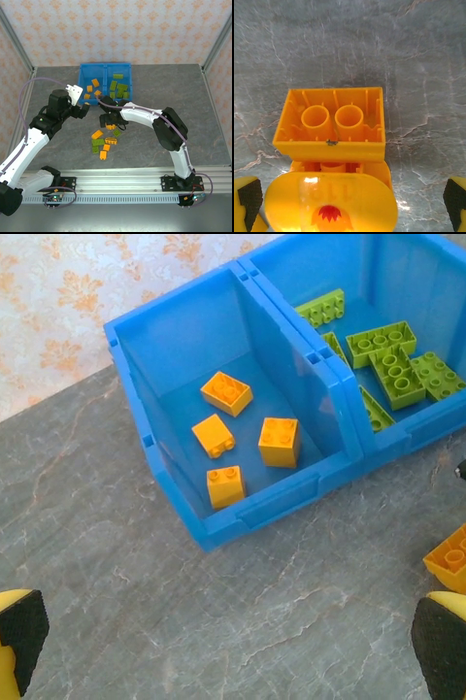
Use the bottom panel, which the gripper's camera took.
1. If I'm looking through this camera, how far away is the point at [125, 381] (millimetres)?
333 millimetres.
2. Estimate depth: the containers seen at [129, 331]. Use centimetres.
About 39.1 centimetres from the camera.
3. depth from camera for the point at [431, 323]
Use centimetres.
I'd say 37.4 centimetres.
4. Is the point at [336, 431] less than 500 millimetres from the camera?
Yes.
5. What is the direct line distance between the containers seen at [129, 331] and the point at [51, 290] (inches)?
Around 5.5 inches.
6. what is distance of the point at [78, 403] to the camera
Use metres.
Its depth is about 0.506 metres.
